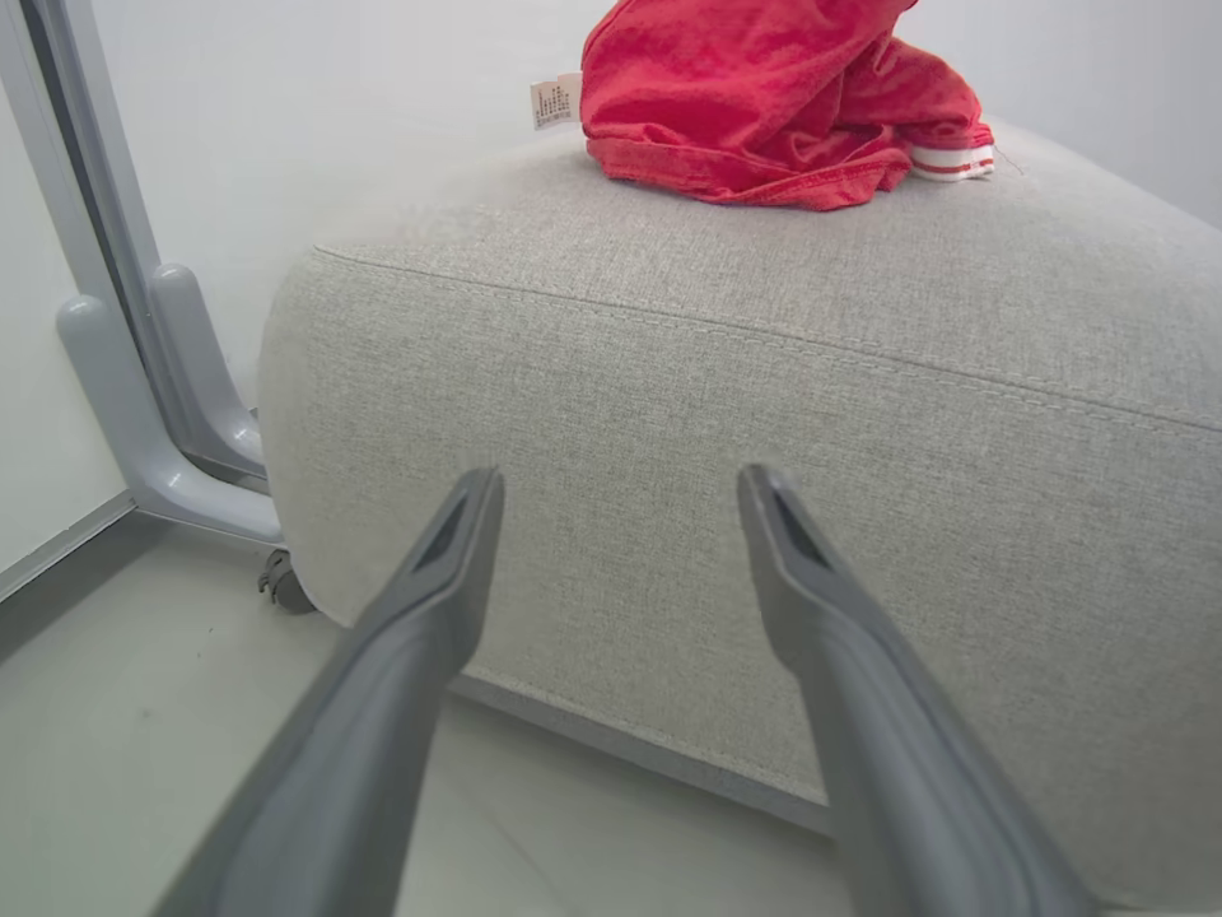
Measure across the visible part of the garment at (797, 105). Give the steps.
Physical size ≈ 20.0 cm
Edge pixels: (582, 105), (978, 105)
Apparent size = 978 - 582 = 396 px
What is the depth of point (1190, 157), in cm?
108.1
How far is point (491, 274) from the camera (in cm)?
27.0
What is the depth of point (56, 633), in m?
0.486
